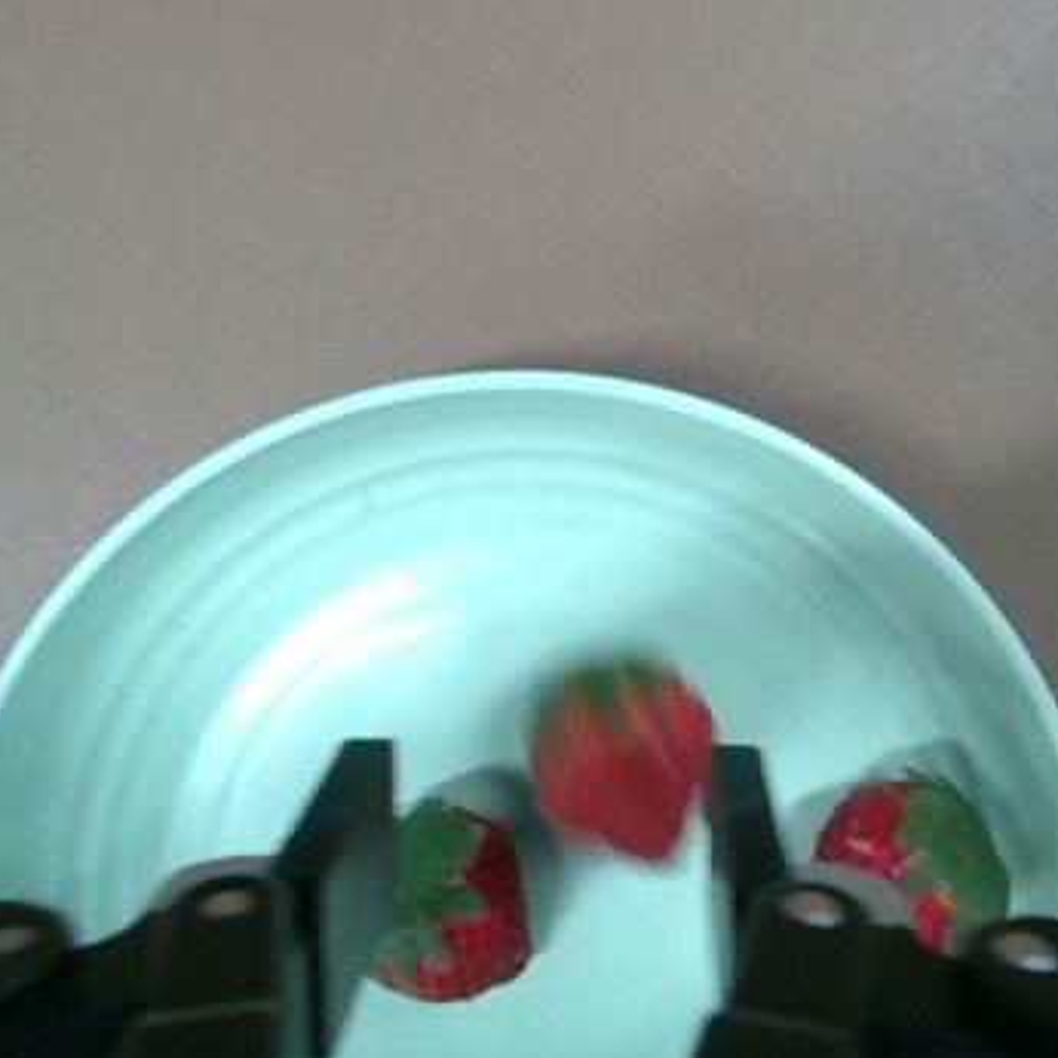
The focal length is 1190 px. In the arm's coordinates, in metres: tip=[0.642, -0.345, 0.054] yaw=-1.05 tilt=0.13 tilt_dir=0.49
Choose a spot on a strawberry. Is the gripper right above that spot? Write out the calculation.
Strawberry: at (461, 939)
Going straight down, the gripper lands at: (561, 781)
Error right in the image ≈ -0.017 m
Error up in the image ≈ -0.024 m
Image right, in the arm's axes = (cos(yaw), sin(yaw)) = (cos(-1.05), sin(-1.05)) = (0.498, -0.867)
Image up, in the arm's axes = (-sin(yaw), cos(yaw)) = (0.867, 0.498)
Move = error right × image right + error up × image up = -0.017 × (0.498, -0.867) + (-0.024) × (0.867, 0.498) = (-0.029, 0.003) m
Target = tip + move = (0.642, -0.345) + (-0.029, 0.003) = (0.613, -0.342) m
Length of the move = √((-0.029)² + 0.003²) = 0.029 m
Lined up (within 0.02 m)? 0.029 ≥ 0.02, so no
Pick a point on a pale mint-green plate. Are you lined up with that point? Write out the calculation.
Pale mint-green plate: at (400, 556)
Going straight down, the gripper lands at: (561, 781)
Error right in the image ≈ -0.030 m
Error up in the image ≈ 0.037 m
Image right, in the arm's axes = (cos(yaw), sin(yaw)) = (cos(-1.05), sin(-1.05)) = (0.498, -0.867)
Image up, in the arm's axes = (-sin(yaw), cos(yaw)) = (0.867, 0.498)
Move = error right × image right + error up × image up = -0.030 × (0.498, -0.867) + 0.037 × (0.867, 0.498) = (0.017, 0.044) m
Target = tip + move = (0.642, -0.345) + (0.017, 0.044) = (0.659, -0.301) m
Length of the move = √(0.017² + 0.044²) = 0.047 m
Lined up (within 0.02 m)? 0.047 ≥ 0.02, so no
